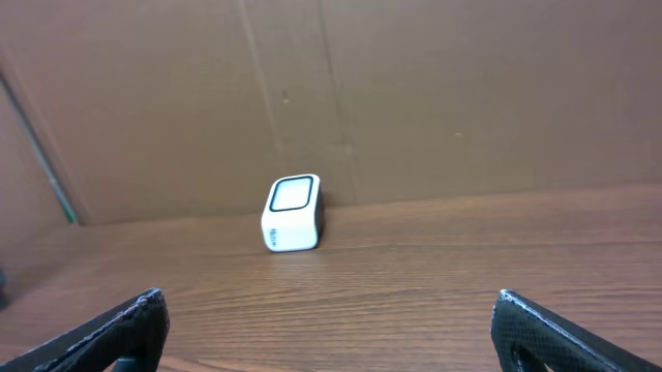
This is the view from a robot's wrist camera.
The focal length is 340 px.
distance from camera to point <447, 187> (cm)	60.9
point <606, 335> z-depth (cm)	29.5
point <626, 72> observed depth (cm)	47.3
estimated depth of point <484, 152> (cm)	56.9
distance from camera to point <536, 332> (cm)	7.5
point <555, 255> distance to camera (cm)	40.5
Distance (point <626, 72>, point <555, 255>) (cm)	29.4
